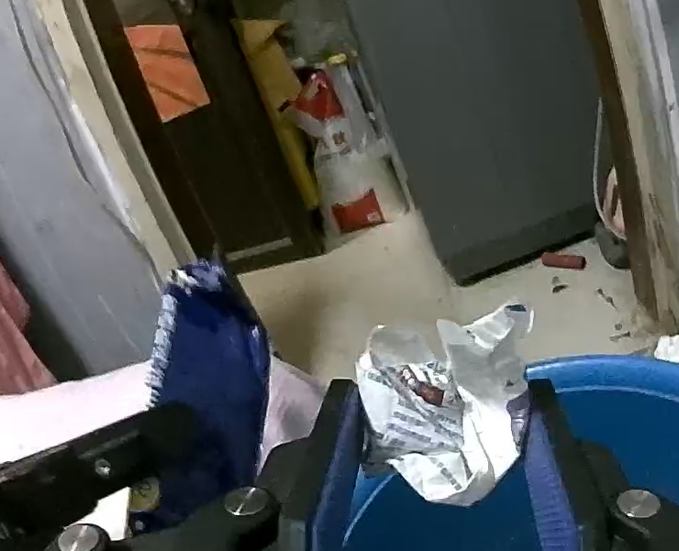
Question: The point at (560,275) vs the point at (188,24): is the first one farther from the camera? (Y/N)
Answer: N

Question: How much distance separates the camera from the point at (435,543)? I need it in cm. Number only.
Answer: 34.7

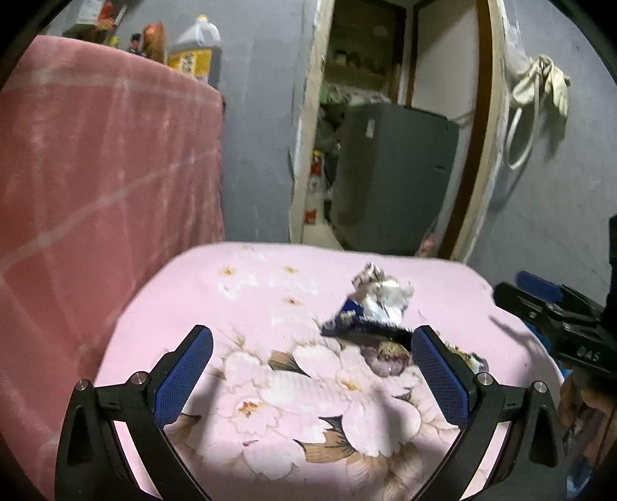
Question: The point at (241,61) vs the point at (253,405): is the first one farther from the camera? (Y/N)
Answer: Y

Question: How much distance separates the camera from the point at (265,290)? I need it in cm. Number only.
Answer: 22.3

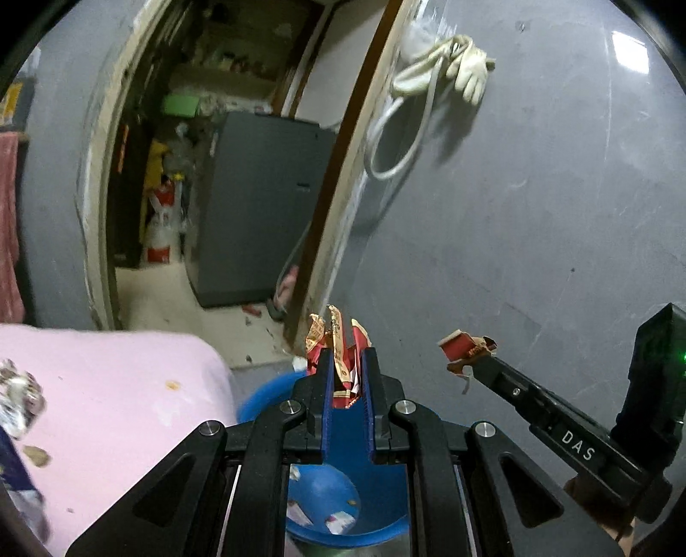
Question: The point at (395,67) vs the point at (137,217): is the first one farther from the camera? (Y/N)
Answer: N

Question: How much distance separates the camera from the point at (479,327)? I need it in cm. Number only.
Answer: 57.4

